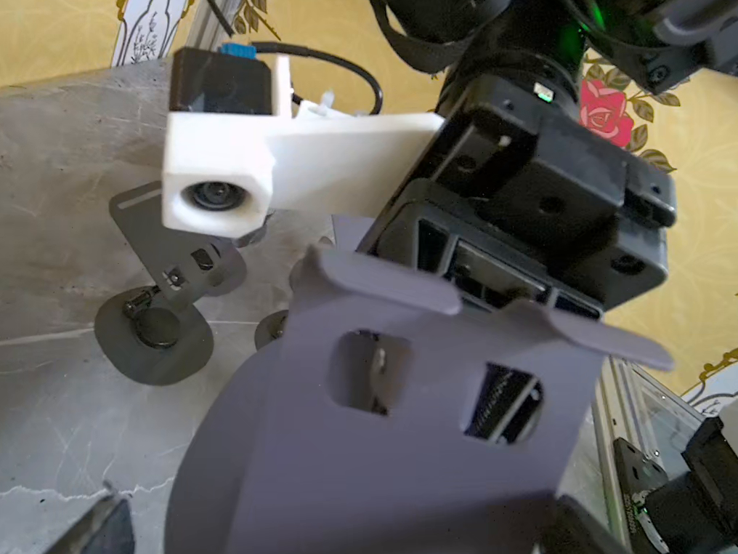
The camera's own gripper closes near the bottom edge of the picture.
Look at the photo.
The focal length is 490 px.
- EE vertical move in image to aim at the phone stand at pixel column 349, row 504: up
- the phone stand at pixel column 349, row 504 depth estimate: 3.4 inches
